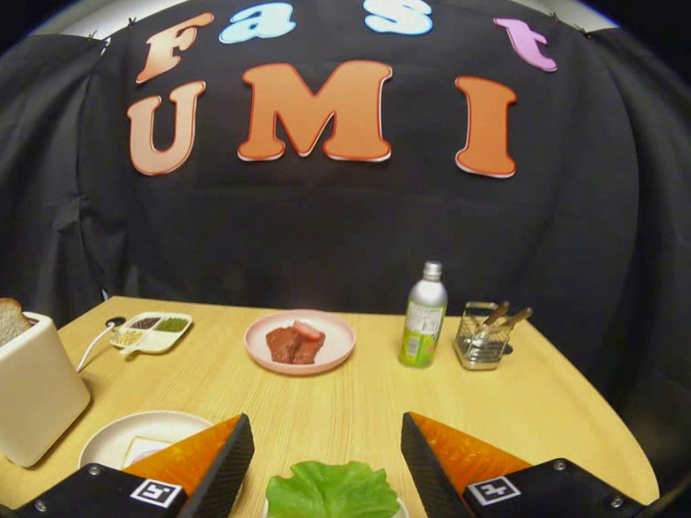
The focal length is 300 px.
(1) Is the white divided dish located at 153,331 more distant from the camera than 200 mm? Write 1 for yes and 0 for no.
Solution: 1
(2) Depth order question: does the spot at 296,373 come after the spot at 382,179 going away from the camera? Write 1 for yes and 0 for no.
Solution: 0
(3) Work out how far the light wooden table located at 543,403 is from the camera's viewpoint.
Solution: 338 mm
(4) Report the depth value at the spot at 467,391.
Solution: 390 mm
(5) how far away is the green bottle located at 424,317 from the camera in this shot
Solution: 433 mm
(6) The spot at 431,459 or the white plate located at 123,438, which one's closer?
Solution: The spot at 431,459
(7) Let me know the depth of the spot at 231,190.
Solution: 722 mm
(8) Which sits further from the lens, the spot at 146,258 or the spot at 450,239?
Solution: The spot at 146,258
